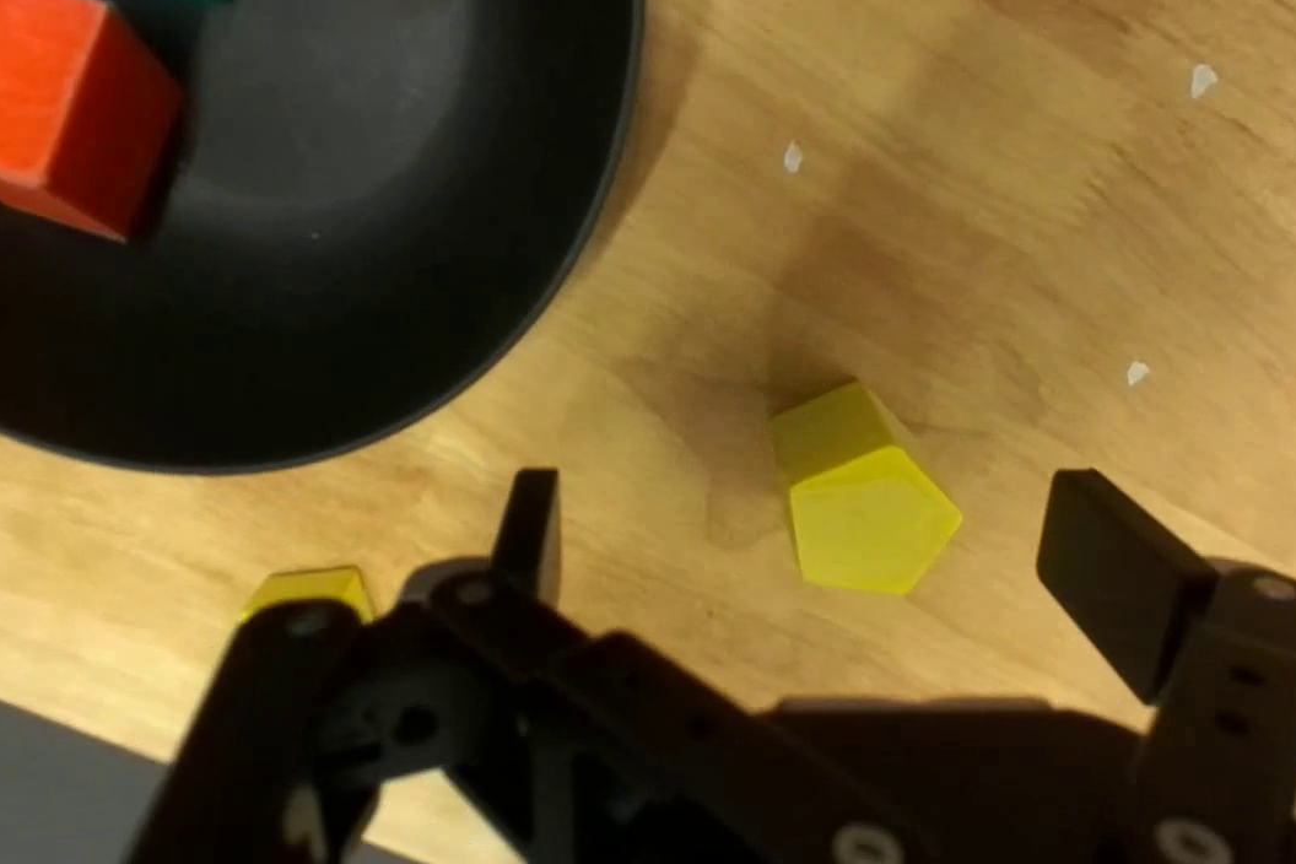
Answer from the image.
**Question:** Does the yellow five-sided block fit in 7 centimetres of space side to side? (Y/N)
**Answer:** Y

**Question:** longest dimension the yellow five-sided block
Measure in centimetres.
**Answer:** 5.2

